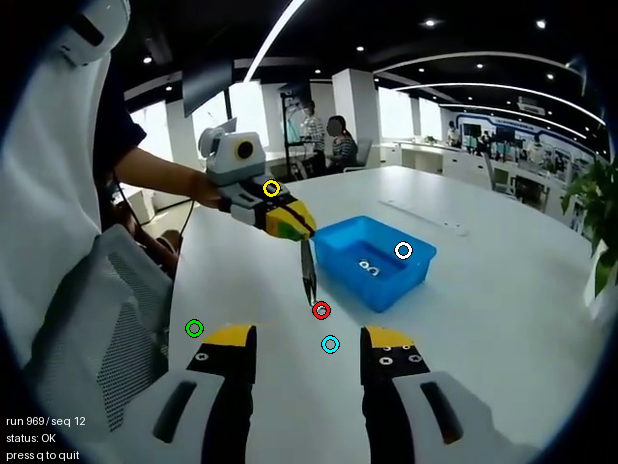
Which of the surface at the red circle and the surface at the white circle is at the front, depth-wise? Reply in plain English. It looks like the surface at the red circle is nearer.
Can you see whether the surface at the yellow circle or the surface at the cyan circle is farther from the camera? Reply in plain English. The surface at the yellow circle, it's more distant.
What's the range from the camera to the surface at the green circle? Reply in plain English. Roughly 224mm.
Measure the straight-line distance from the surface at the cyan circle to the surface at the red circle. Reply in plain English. Roughly 54mm.
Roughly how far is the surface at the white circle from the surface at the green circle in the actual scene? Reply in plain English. Somewhere around 333mm.
